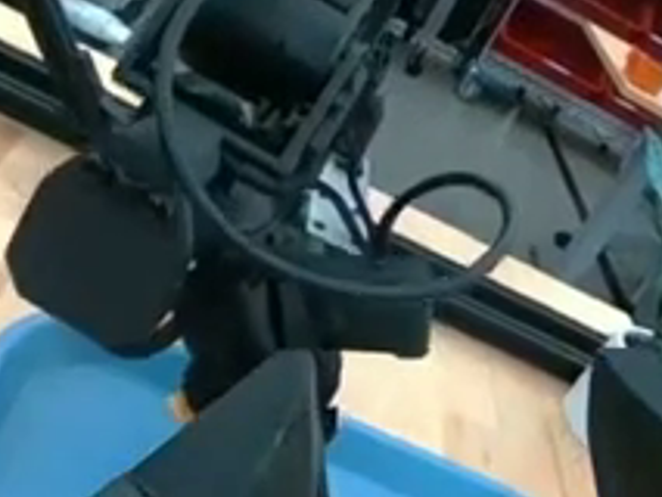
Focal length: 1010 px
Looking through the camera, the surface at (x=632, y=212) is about 2.99 m away.
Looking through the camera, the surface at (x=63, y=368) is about 0.50 m away.
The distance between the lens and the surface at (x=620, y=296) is 3.23 m.
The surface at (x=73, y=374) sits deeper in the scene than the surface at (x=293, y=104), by 0.12 m.
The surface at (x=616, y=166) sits 4.29 m from the camera.
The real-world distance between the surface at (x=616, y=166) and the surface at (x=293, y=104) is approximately 4.12 m.
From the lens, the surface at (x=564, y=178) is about 3.84 m away.
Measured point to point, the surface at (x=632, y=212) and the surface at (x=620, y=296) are 0.35 m apart.
